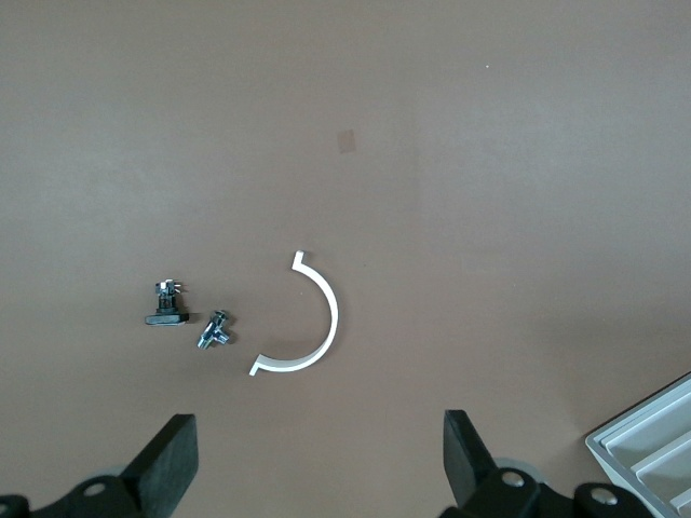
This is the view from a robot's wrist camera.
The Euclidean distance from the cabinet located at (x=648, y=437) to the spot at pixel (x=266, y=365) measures 559 millimetres.
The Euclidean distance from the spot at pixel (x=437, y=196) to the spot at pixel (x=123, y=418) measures 583 millimetres.
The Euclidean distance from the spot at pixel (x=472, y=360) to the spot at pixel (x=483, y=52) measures 434 millimetres.
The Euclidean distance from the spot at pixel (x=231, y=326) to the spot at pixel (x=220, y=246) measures 119 millimetres.
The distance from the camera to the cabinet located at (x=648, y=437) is 594 millimetres.
